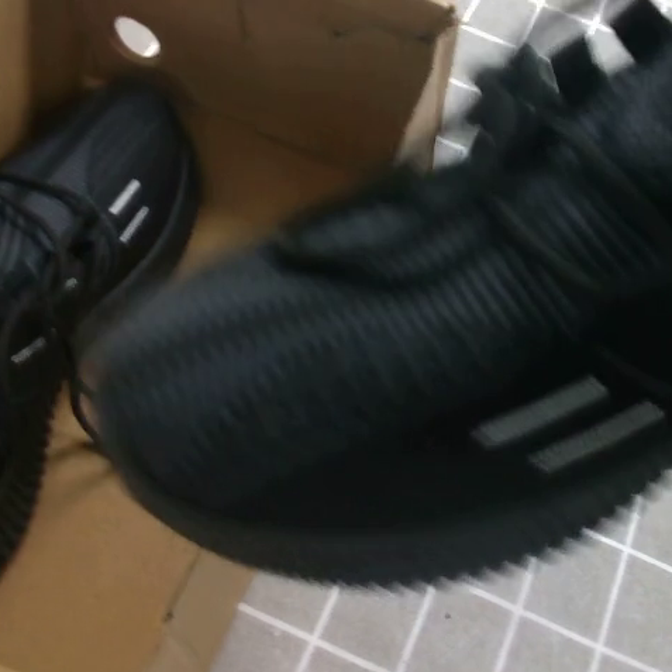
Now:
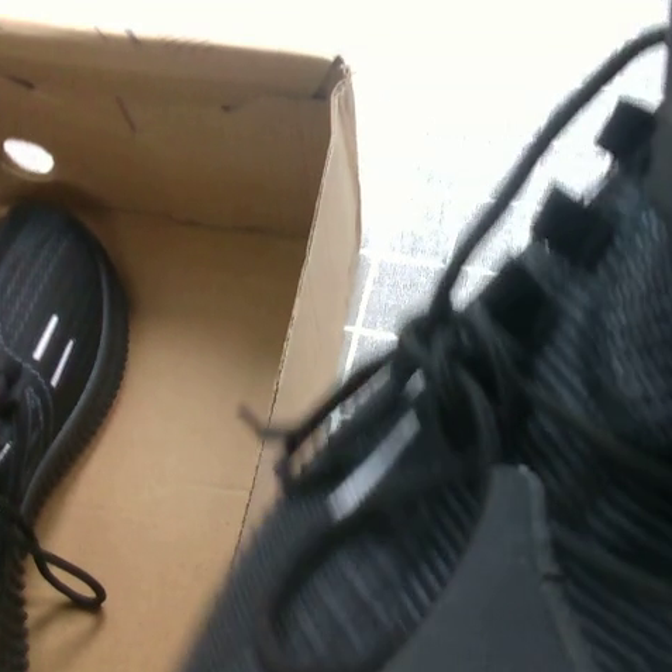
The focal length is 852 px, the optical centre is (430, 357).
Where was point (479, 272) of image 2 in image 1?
hidden
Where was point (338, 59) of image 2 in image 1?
[452, 8]
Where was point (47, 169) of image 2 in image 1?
[151, 54]
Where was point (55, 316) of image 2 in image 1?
[136, 181]
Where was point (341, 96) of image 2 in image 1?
[446, 42]
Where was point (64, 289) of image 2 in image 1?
[148, 161]
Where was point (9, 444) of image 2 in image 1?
[75, 279]
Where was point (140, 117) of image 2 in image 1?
[254, 23]
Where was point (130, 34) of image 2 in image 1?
out of view
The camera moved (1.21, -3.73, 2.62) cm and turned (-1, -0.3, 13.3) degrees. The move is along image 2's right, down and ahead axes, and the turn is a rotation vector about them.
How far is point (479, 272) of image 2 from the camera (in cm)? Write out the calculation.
Match in image 1: hidden, so can't triangulate
Estimated depth ≈ 45.4 cm
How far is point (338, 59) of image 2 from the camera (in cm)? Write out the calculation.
Match in image 1: (452, 8)
Lens distortion: small
Without the rotation = (452, 8) rotated by (1, 0.3, -13.3) degrees = (373, -6)
Shift in y = -6 - 59 = -65 px
Pixels from centre = -6 - 357 = -363 px
Depth = (focal length * move down - pixels from centre * move ahead) / shift = (852 * (-3.73) - (-363) * 2.62) / (-65) = (-3177.96 - (-951.06)) / (-65) = -2226.9 / (-65) = 34.3 cm
